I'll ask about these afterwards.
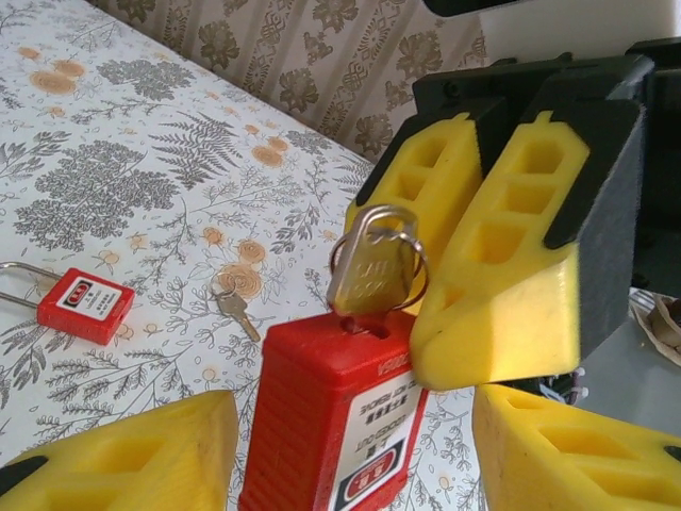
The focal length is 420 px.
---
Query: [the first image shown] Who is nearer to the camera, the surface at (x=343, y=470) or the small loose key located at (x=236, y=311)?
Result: surface at (x=343, y=470)
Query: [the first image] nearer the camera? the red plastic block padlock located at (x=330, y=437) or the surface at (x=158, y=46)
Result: red plastic block padlock located at (x=330, y=437)
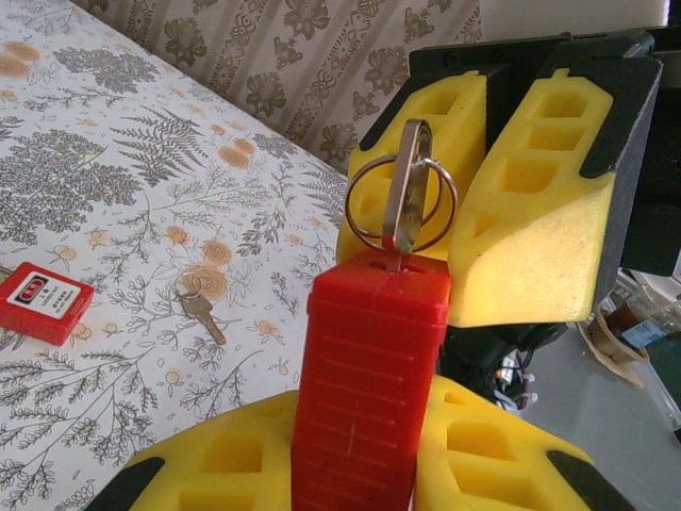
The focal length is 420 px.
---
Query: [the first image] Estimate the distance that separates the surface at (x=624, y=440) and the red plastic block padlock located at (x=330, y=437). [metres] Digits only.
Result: 0.047
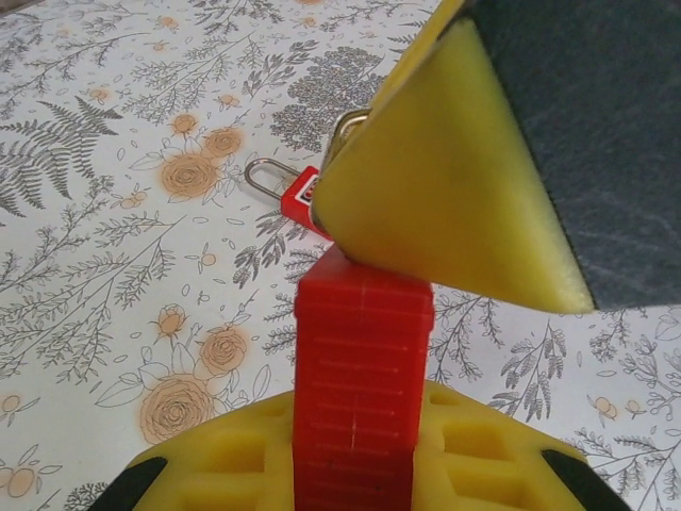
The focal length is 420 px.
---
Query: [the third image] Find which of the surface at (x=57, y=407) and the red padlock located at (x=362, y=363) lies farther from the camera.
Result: surface at (x=57, y=407)
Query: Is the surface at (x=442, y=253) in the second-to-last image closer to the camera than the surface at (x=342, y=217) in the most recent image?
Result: no
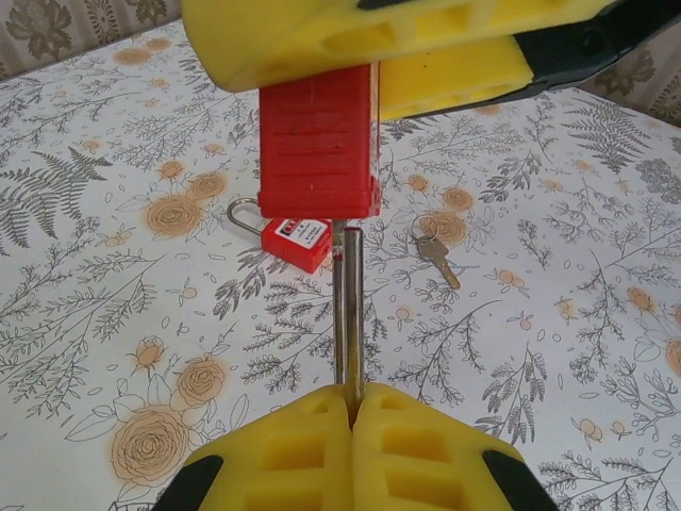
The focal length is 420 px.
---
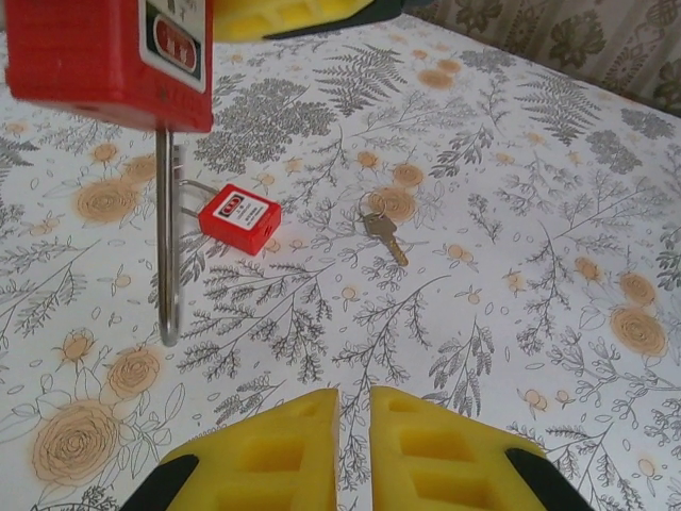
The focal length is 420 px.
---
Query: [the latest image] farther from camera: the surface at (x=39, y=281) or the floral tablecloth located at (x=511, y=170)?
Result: floral tablecloth located at (x=511, y=170)
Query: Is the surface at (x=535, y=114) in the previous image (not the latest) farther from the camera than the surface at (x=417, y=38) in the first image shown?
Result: no
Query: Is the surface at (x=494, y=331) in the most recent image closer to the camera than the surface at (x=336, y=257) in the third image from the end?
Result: no
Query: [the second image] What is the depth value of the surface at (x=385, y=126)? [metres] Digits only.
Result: 0.115
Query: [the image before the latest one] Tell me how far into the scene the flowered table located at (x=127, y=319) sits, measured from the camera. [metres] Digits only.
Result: 0.268
